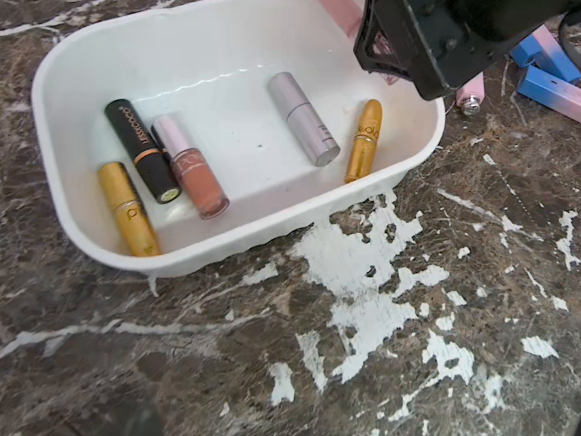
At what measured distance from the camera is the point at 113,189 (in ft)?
1.027

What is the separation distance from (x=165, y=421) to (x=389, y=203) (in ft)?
0.649

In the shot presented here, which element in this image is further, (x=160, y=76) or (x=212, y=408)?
(x=160, y=76)

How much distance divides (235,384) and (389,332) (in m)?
0.104

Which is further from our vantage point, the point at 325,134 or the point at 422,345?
the point at 325,134

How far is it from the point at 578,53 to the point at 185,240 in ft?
1.347

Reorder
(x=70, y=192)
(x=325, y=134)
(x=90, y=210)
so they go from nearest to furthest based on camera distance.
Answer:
(x=70, y=192) → (x=90, y=210) → (x=325, y=134)

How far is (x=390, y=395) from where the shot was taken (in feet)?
0.932

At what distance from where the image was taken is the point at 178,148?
32.1cm

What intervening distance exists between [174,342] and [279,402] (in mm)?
75

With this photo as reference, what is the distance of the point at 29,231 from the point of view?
12.79 inches

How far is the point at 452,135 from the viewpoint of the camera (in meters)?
0.354

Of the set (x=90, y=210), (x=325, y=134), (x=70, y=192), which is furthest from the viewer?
(x=325, y=134)

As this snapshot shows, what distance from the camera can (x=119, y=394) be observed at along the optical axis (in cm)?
28.9

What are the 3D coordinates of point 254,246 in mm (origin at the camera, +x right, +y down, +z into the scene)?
(-22, 18, 319)

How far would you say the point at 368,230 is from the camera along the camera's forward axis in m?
0.324

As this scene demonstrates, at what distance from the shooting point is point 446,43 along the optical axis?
0.167 meters

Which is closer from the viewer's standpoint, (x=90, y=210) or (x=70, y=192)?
(x=70, y=192)

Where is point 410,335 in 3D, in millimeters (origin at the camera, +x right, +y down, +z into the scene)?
(85, 76, 296)

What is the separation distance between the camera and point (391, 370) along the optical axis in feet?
0.948

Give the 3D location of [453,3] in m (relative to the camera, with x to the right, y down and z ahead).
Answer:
(0.069, -0.085, 0.167)

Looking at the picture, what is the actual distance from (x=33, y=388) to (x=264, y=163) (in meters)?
0.189
